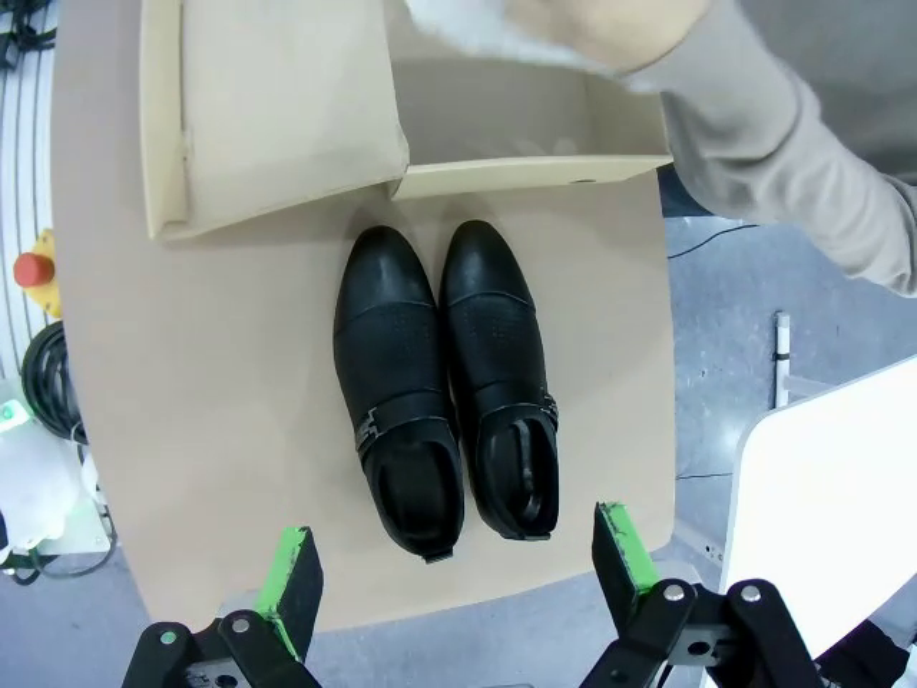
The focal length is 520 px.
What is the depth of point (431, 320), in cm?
41.3
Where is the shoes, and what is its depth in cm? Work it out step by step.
Location: (444, 387)
Edges: (348, 407), (543, 365)
Size in the image = sqrt((543 - 348)^2 + (407 - 365)^2) = 199 px
Physical size ≈ 16.2 cm
Distance from the camera = focal length * physical size / size in the image = 520 * 16.2 / 199 = 42.3 cm
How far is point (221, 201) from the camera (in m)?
0.379
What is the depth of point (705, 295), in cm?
154.8
